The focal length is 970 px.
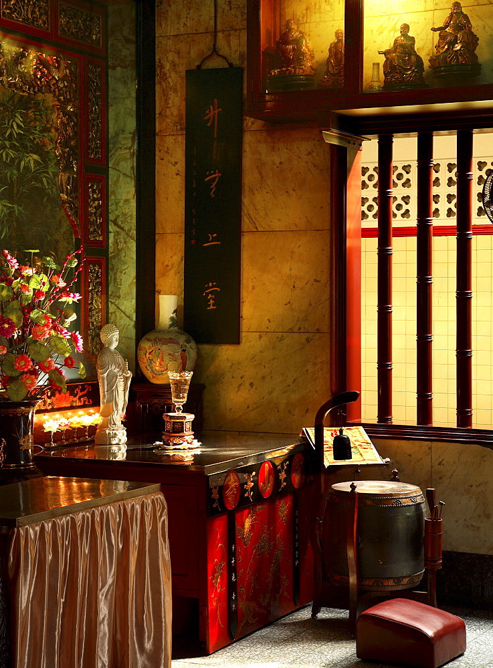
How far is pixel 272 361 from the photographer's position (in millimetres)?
5992

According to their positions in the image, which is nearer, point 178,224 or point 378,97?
point 378,97

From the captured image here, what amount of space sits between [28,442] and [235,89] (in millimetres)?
2846

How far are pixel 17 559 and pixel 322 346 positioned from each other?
2.99 metres

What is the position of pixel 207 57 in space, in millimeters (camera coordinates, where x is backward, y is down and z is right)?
(-6094, -1744, -248)

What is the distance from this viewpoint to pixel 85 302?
5.82 meters

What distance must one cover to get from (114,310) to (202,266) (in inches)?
24.4

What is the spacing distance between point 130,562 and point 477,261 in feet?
15.7

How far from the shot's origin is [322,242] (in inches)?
230

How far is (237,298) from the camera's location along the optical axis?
6055mm

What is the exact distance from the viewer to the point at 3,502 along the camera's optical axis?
3.54m

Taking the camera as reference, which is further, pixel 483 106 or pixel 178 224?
pixel 178 224

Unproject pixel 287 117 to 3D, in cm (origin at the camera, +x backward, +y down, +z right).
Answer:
(-566, -126, 24)

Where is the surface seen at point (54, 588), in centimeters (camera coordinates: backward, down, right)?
(-337, 89, -67)

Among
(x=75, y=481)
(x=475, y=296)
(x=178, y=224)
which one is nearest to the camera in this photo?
(x=75, y=481)

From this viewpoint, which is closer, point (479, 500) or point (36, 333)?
point (36, 333)

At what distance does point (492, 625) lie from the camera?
5.16 meters

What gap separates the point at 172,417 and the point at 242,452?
1.39 feet

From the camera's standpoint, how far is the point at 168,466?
15.4ft

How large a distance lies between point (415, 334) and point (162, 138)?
2.81 meters

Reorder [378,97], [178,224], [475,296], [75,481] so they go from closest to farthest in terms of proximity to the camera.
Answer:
1. [75,481]
2. [378,97]
3. [178,224]
4. [475,296]

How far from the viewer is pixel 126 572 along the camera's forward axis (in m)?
3.73

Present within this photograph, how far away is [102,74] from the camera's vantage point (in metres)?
5.96
